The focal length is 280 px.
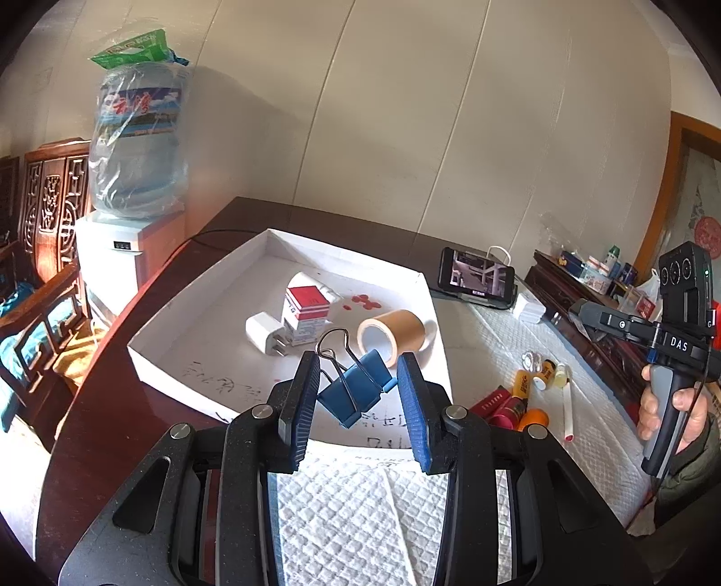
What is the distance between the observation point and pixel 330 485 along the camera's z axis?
154 mm

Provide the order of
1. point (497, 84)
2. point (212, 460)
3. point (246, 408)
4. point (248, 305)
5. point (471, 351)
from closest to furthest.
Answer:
point (212, 460) → point (246, 408) → point (248, 305) → point (471, 351) → point (497, 84)

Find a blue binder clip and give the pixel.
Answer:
(355, 397)

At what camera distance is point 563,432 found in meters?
0.23

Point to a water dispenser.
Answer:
[134, 157]

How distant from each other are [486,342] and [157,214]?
0.73 m

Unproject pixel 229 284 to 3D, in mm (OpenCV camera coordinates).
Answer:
(-157, -13, 316)

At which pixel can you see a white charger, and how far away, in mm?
[264,331], 232 mm

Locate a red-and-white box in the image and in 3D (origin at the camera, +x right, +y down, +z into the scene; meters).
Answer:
(306, 315), at (-0.045, 0.019, 0.247)

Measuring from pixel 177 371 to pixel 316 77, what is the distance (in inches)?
29.46

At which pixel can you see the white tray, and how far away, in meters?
[180,365], 0.196 meters

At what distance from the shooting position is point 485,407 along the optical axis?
0.24 metres

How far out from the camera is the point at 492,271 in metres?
0.47

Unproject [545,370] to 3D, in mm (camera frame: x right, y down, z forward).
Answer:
(270, 108, 320)

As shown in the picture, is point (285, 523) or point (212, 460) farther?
point (285, 523)

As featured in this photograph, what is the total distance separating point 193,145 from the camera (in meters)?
0.60

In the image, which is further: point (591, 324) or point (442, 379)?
point (442, 379)

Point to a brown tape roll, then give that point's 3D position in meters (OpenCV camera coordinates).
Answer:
(392, 333), at (0.031, 0.035, 0.246)

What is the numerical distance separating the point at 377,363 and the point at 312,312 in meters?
0.14

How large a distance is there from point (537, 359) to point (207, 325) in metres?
0.41

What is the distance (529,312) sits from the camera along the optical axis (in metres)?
0.47

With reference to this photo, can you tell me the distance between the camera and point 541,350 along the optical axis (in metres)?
0.39

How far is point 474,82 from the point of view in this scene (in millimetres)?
601
